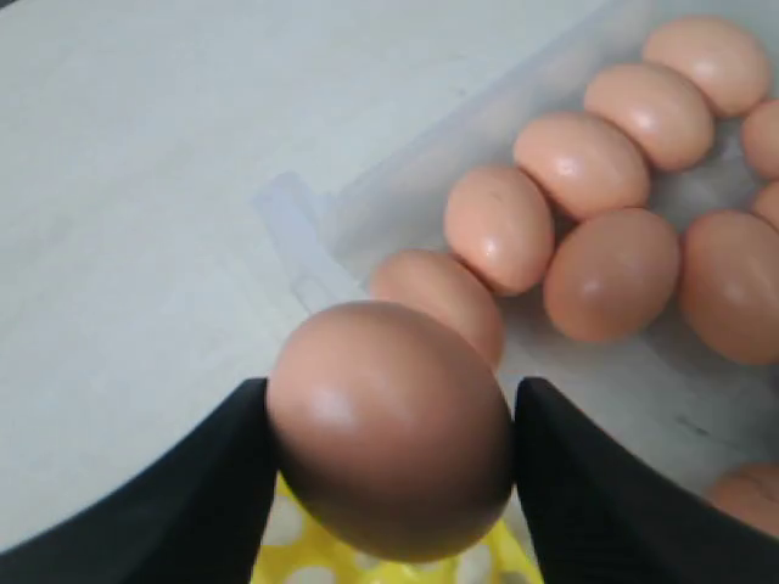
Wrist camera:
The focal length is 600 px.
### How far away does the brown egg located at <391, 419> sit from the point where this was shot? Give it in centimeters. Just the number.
10

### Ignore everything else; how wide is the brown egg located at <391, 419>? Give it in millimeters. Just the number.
41

